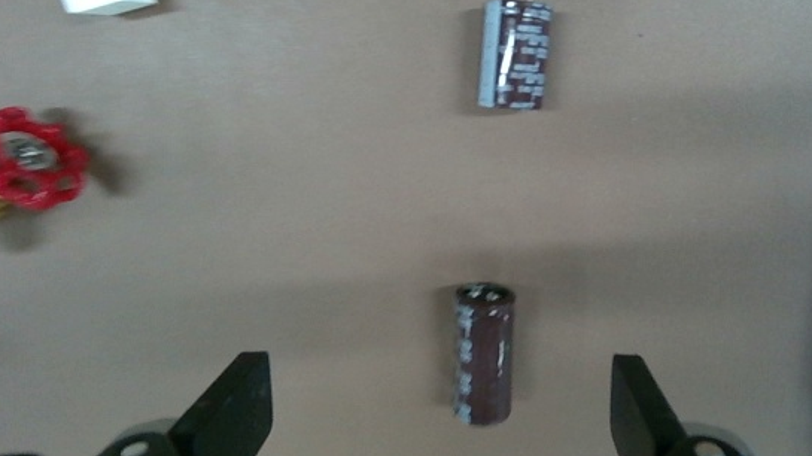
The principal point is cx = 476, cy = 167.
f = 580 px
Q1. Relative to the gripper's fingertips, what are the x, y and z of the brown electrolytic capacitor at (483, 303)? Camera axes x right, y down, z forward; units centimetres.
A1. 1.3, 0.0, 10.2

